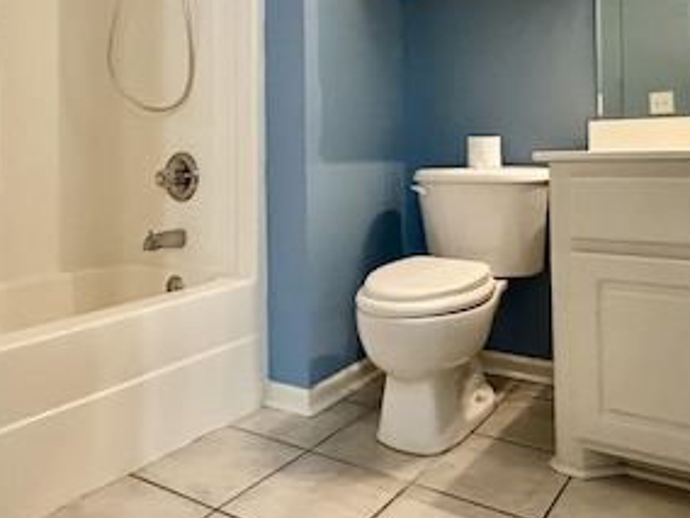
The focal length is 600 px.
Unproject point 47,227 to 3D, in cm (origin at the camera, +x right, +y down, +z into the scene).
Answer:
(-100, -14, 215)

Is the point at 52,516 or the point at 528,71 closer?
the point at 52,516

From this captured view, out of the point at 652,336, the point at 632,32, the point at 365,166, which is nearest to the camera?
the point at 652,336

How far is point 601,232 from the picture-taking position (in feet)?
4.36

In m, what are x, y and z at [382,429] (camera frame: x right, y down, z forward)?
(0.11, 0.43, 1.71)

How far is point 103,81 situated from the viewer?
7.17ft

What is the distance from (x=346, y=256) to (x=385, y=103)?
58cm

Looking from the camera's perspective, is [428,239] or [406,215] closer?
[428,239]

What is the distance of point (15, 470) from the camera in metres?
1.42

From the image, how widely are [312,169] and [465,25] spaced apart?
794 mm

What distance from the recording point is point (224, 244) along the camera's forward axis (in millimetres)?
1962

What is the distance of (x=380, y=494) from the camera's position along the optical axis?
4.87 feet

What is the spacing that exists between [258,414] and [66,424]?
23.1 inches

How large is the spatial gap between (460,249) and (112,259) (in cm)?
127

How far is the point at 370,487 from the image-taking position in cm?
152

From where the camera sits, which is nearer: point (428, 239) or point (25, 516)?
point (25, 516)

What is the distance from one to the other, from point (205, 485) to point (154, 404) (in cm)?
25

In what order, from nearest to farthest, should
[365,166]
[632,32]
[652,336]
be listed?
[652,336] < [632,32] < [365,166]

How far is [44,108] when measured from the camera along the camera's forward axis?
6.86 ft

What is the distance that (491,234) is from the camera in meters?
1.77

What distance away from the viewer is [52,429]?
1.48 meters

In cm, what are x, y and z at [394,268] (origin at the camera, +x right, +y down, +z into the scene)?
(15, 1, 169)

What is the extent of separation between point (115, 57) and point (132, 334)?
1090mm
